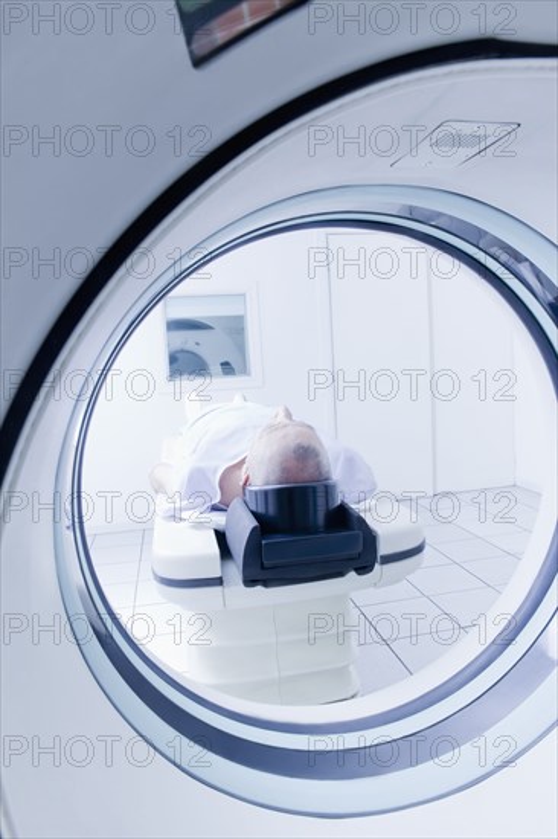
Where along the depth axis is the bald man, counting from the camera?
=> About 2.02 metres.
